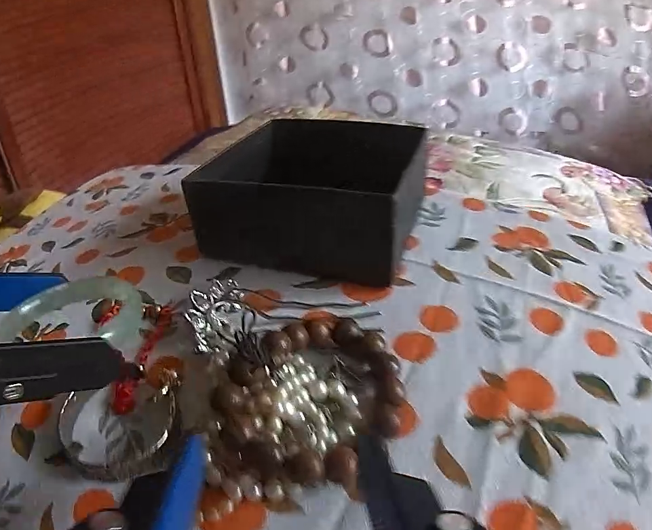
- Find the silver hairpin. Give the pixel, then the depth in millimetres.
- <215, 309>, 211 mm
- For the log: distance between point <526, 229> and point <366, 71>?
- 1931 mm.
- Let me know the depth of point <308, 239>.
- 226 mm.
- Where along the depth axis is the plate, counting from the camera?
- Not in this picture.
